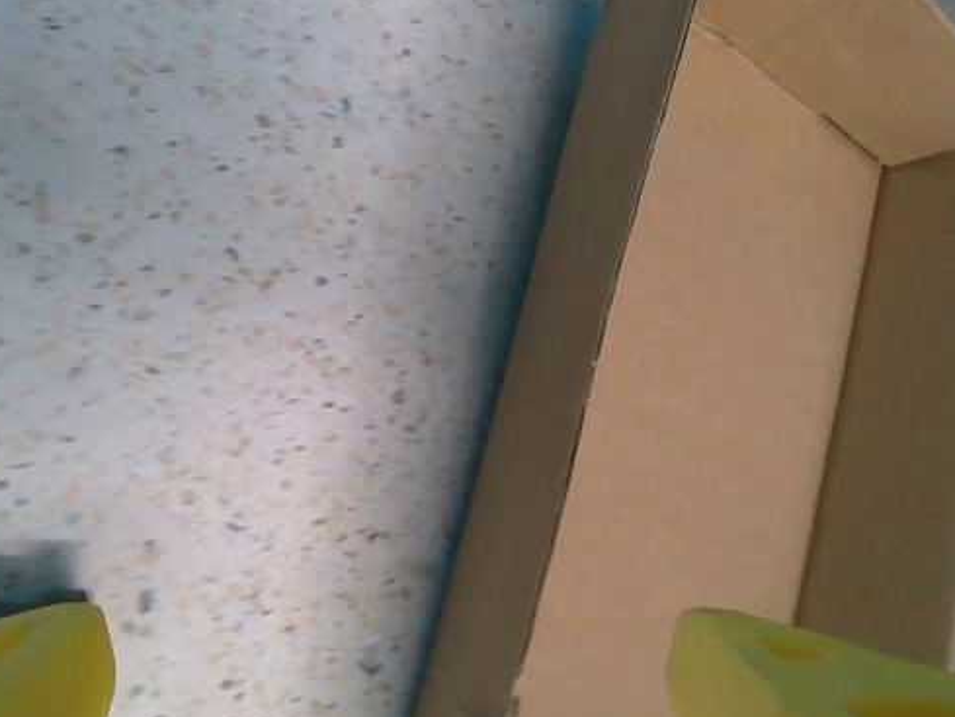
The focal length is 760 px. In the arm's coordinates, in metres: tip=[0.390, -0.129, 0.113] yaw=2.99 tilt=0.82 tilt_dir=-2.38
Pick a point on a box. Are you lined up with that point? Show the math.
Box: at (750, 411)
Spot straight below the gripper: (157, 563)
Error right in the image ≈ 0.206 m
Error up in the image ≈ 0.045 m
Image right, in the arm's axes = (cos(yaw), sin(yaw)) = (cos(2.99), sin(2.99)) = (-0.989, 0.151)
Image up, in the arm's axes = (-sin(yaw), cos(yaw)) = (-0.151, -0.989)
Move = error right × image right + error up × image up = 0.206 × (-0.989, 0.151) + 0.045 × (-0.151, -0.989) = (-0.211, -0.013) m
New position = tip + move = (0.390, -0.129) + (-0.211, -0.013) = (0.179, -0.142) m
Distance to move = √((-0.211)² + (-0.013)²) = 0.211 m
Lined up (within 0.02 m)? 0.211 ≥ 0.02, so no
